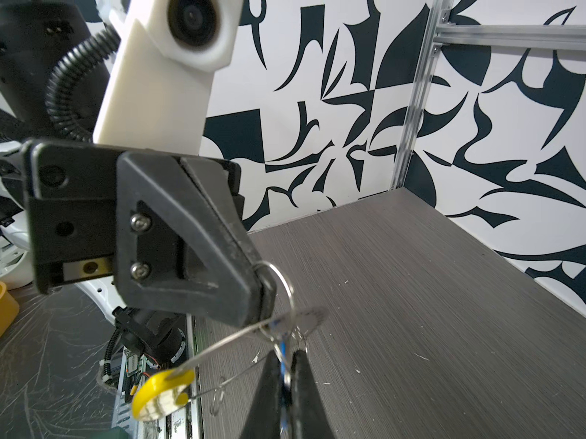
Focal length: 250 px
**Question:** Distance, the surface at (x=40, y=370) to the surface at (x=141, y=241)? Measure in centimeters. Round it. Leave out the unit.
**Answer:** 56

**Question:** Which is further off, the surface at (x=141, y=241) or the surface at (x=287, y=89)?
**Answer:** surface at (x=287, y=89)

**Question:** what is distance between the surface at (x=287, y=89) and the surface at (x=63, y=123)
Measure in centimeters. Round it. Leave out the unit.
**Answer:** 54

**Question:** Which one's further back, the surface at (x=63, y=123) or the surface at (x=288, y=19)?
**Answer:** surface at (x=288, y=19)

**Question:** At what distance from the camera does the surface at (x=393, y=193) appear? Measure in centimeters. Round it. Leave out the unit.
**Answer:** 82

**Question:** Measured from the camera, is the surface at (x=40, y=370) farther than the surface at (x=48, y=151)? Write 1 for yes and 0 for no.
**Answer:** 1

